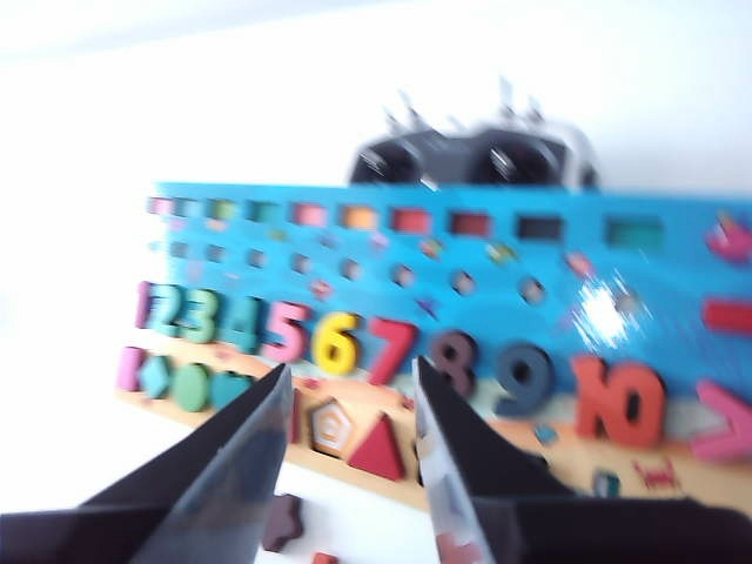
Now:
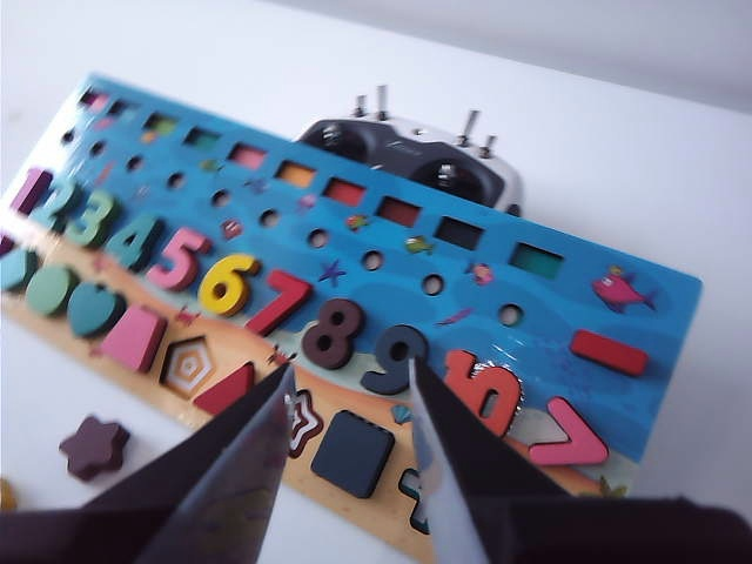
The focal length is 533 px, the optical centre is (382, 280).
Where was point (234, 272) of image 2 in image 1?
[338, 330]
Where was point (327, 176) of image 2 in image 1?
[387, 210]
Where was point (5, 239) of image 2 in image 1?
[140, 352]
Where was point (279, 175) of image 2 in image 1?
[343, 223]
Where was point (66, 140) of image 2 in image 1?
[153, 250]
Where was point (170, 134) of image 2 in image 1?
[233, 215]
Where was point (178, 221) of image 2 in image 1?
[272, 296]
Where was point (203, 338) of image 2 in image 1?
[334, 399]
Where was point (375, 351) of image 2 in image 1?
[498, 377]
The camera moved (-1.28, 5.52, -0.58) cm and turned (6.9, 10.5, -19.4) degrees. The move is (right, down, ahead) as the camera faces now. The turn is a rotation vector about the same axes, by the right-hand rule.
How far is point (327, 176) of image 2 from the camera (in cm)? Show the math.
Match in image 1: (387, 210)
Lens distortion: small
Without the rotation = (387, 210) rotated by (-6.9, -10.5, 19.4) degrees = (303, 262)
Shift in y = 262 - 176 = 86 px
Pixels from centre = 262 - 280 = -18 px
Depth = (focal length * move down - pixels from centre * move ahead) / shift = (533 * 5.52 - (-18) * (-0.58)) / 86 = (2942.16 - 10.44) / 86 = 2931.72 / 86 = 34.1 cm
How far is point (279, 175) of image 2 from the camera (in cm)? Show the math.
Match in image 1: (343, 223)
Lens distortion: small
Without the rotation = (343, 223) rotated by (-6.9, -10.5, 19.4) degrees = (256, 259)
Shift in y = 259 - 175 = 84 px
Pixels from centre = 259 - 280 = -21 px
Depth = (focal length * move down - pixels from centre * move ahead) / shift = (533 * 5.52 - (-21) * (-0.58)) / 84 = (2942.16 - 12.18) / 84 = 2929.98 / 84 = 34.9 cm
